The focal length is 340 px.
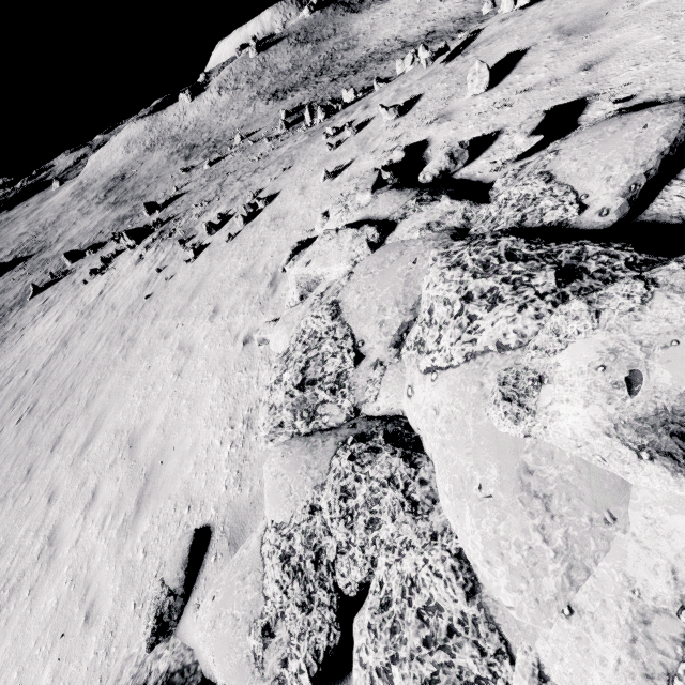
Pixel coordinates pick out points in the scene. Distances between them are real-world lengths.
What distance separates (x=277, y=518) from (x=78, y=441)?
7960mm

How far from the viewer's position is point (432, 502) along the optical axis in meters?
2.27

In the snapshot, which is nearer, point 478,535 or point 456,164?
point 478,535

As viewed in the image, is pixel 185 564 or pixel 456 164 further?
pixel 456 164

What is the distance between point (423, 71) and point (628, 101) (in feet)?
25.4

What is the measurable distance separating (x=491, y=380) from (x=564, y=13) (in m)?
6.98

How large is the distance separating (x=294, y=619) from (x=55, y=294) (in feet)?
123

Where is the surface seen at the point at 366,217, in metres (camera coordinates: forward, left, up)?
(4.92, -0.35, 1.79)

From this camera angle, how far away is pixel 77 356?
44.1 ft

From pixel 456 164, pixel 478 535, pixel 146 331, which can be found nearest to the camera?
pixel 478 535

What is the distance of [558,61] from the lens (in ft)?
15.7

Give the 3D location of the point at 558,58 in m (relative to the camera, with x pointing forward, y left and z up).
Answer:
(4.82, -3.04, 4.00)

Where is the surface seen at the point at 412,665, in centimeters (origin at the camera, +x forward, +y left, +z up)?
(181, -37, -170)

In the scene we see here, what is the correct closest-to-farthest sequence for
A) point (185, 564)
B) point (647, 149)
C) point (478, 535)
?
point (478, 535), point (647, 149), point (185, 564)

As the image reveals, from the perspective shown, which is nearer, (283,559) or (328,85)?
(283,559)

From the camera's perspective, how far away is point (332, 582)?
95.9 inches

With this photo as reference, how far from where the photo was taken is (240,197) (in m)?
14.9

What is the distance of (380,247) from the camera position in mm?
4172

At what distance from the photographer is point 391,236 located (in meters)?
4.16

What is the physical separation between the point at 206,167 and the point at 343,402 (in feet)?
161

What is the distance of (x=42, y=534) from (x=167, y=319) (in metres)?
5.42

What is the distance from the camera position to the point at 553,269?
7.97ft

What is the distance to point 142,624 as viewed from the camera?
3600mm
